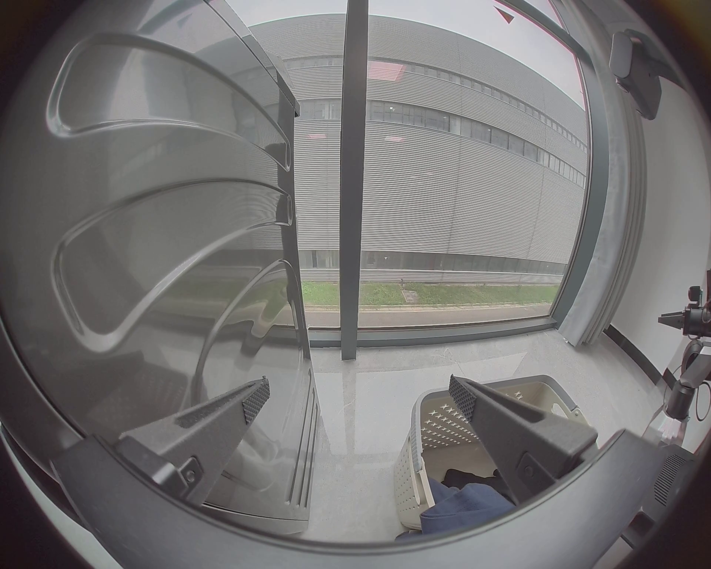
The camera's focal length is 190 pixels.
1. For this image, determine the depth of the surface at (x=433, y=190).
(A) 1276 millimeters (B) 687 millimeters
(B)
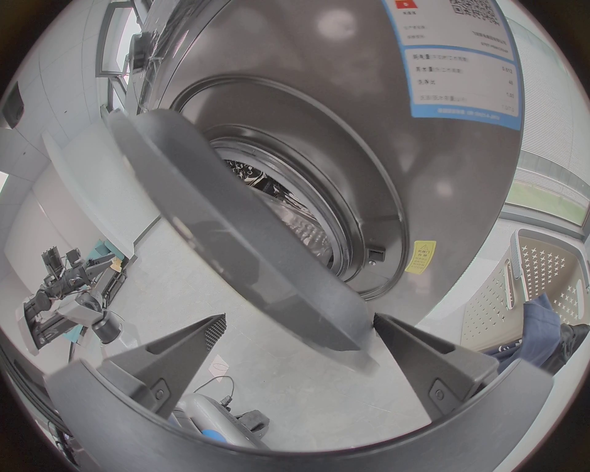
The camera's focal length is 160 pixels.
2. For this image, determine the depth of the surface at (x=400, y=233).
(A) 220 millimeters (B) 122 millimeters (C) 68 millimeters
(B)
